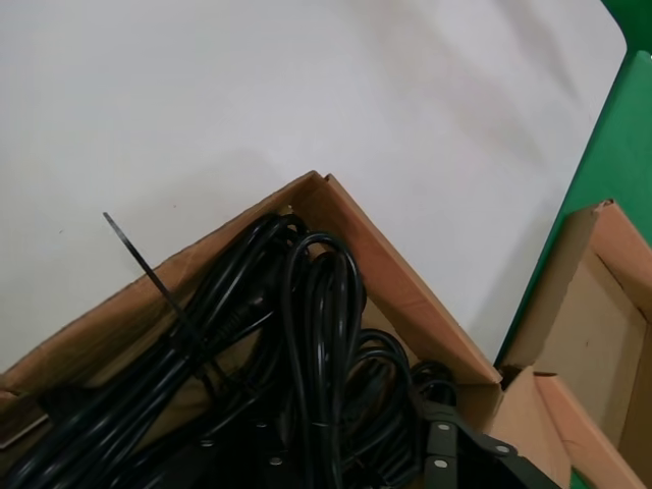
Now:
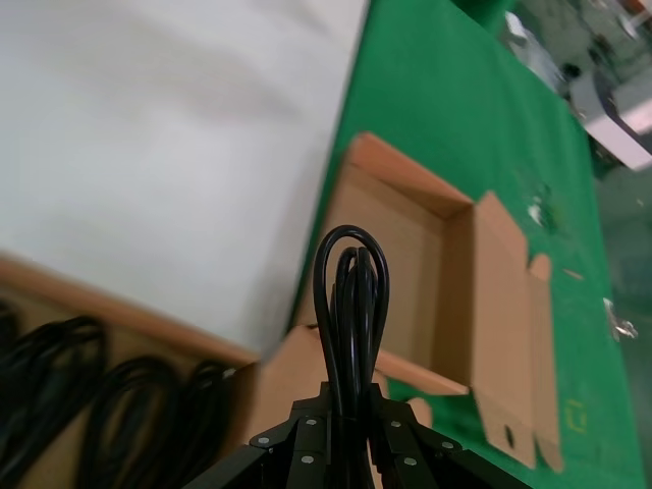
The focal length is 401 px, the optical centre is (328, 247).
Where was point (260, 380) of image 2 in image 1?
[497, 404]
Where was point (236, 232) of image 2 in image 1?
[471, 250]
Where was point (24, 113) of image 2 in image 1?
[344, 78]
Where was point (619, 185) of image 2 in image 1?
out of view
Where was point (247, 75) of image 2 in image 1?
[506, 112]
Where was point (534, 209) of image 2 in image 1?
out of view
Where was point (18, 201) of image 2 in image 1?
[322, 147]
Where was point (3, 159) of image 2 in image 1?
[321, 109]
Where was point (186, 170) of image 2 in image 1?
[445, 176]
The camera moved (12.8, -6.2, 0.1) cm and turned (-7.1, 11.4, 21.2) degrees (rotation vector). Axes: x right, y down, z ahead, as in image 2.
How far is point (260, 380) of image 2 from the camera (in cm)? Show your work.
Same point in image 1: (497, 404)
Lens distortion: small
Corrected for the turn = (497, 404) rotated by (7.1, -11.4, -21.2) degrees = (439, 291)
Shift in x = 439 - 260 = 179 px
Pixels from centre = 439 - 328 = 111 px
Depth = (focal length * move right - pixels from centre * move ahead) / shift = (401 * 12.8 - 111 * 0.1) / 179 = (5132.8 - 11.1) / 179 = 5121.7 / 179 = 28.6 cm
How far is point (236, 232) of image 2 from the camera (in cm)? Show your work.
Same point in image 1: (471, 250)
Lens distortion: small
Corrected for the turn = (471, 250) rotated by (7.1, -11.4, -21.2) degrees = (372, 166)
Shift in x = 372 - 236 = 136 px
Pixels from centre = 372 - 328 = 44 px
Depth = (focal length * move right - pixels from centre * move ahead) / shift = (401 * 12.8 - 44 * 0.1) / 136 = (5132.8 - 4.4) / 136 = 5128.4 / 136 = 37.7 cm
